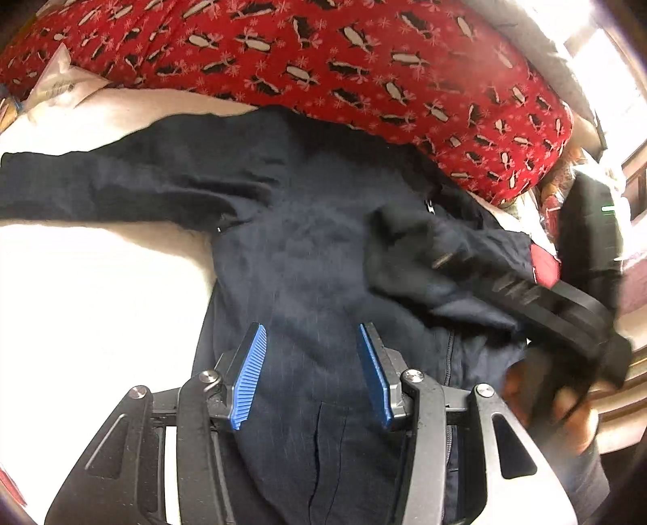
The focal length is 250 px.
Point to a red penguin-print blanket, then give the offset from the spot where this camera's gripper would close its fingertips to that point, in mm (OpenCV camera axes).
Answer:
(323, 65), offset (17, -314, 136)

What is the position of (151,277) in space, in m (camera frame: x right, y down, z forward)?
(-0.122, 0.010, 0.161)

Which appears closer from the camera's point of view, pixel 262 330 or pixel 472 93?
pixel 262 330

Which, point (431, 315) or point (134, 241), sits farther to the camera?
point (431, 315)

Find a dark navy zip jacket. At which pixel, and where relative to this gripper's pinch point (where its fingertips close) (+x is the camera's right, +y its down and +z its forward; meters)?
(307, 249), offset (-0.003, -0.045, 0.050)

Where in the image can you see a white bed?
(93, 291)

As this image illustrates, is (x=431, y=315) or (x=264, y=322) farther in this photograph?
(x=431, y=315)

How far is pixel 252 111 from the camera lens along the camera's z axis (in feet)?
0.715

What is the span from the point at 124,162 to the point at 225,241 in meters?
0.132

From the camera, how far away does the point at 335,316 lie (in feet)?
0.574

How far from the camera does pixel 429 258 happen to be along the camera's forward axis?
213 millimetres

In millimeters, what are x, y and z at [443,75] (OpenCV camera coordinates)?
(195, -280, 250)

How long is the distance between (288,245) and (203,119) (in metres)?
0.156

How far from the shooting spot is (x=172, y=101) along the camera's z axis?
0.831 ft

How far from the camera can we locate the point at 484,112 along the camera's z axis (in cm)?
28.6

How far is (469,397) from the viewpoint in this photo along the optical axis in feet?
0.209

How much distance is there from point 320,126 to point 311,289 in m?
0.216

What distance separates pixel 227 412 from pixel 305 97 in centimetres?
39.5

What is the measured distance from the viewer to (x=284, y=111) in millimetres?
238

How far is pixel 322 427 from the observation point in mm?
143
